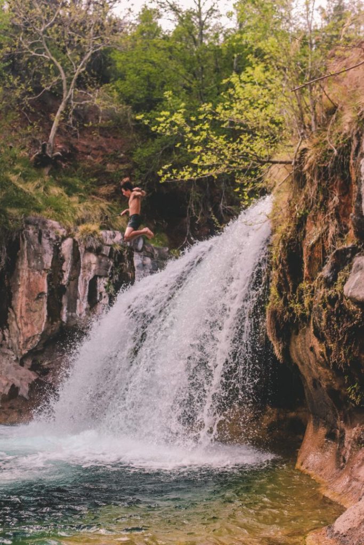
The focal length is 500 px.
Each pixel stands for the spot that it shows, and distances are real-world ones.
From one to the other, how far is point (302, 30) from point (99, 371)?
7.33 m

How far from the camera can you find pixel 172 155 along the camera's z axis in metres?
16.0

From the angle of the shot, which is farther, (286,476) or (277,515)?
(286,476)

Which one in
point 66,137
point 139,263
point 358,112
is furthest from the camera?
point 66,137

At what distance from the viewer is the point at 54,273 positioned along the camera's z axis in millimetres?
11570

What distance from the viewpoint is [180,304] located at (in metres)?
9.66

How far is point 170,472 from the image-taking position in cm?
627

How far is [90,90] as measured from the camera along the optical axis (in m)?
16.9

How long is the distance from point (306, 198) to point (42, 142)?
11420 millimetres

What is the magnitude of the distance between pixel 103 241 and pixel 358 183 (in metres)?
8.06

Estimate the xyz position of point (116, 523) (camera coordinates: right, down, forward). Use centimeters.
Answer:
(-59, 225, 445)

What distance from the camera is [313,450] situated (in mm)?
6500

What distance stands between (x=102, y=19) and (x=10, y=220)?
331 inches

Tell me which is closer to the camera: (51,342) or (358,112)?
(358,112)

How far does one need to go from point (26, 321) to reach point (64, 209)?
3177 millimetres

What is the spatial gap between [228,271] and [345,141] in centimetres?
340

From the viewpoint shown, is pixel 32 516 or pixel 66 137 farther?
pixel 66 137

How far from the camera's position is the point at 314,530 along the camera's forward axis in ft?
13.7

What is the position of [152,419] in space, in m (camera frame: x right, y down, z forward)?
(-0.49, 2.45, 8.27)

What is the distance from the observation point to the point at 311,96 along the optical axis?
23.0 ft

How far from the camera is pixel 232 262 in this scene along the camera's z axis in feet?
29.4

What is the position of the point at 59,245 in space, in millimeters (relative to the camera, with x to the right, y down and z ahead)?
(-2897, -639, 11805)

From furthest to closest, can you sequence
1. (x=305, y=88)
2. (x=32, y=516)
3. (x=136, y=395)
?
(x=136, y=395) → (x=305, y=88) → (x=32, y=516)
